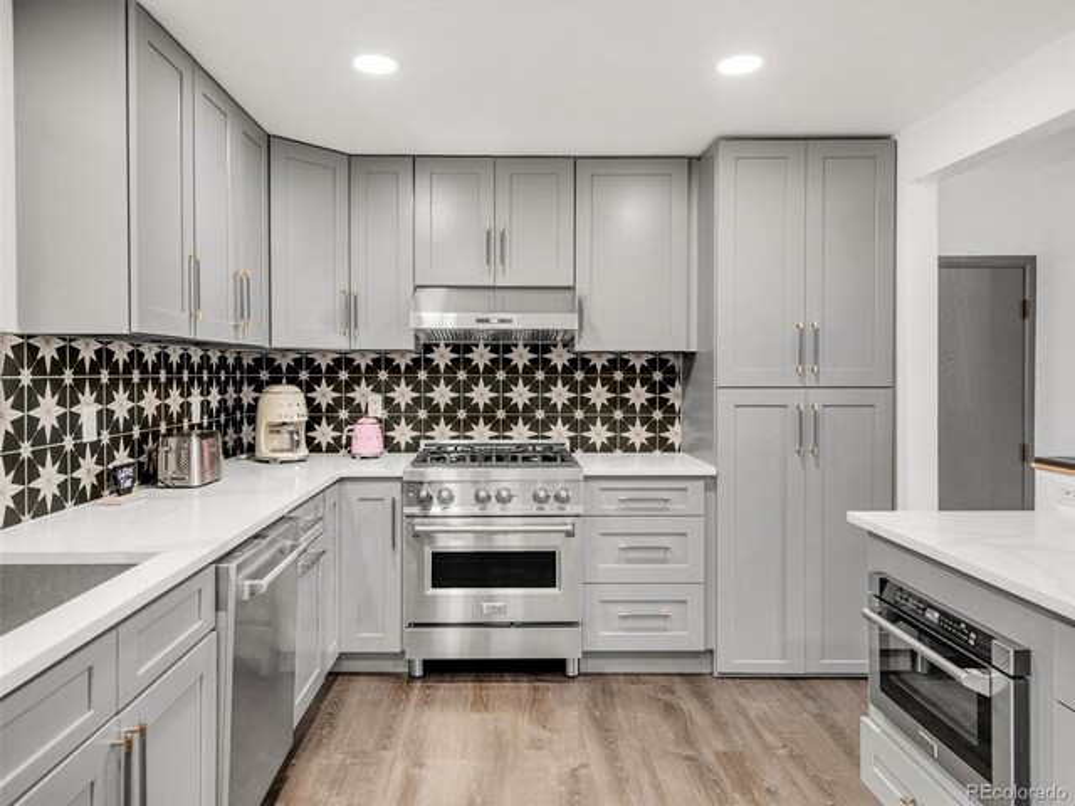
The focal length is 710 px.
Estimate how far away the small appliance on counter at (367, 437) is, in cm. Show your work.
Edge pixels: (364, 415), (364, 458)
Actual size ≈ 20.7 cm
Size in the image = 458 - 415 = 43 px
Depth = focal length × actual size / size in the image = 710 × 20.7 / 43 = 341.8 cm
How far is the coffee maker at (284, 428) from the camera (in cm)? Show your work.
Edge pixels: (281, 384), (281, 462)
Actual size ≈ 36.0 cm
Size in the image = 462 - 384 = 78 px
Depth = focal length × actual size / size in the image = 710 × 36.0 / 78 = 327.7 cm
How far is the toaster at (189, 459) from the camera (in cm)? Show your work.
Edge pixels: (156, 458), (222, 458)
Actual size ≈ 23.6 cm
Size in the image = 222 - 156 = 66 px
Depth = focal length × actual size / size in the image = 710 × 23.6 / 66 = 253.9 cm
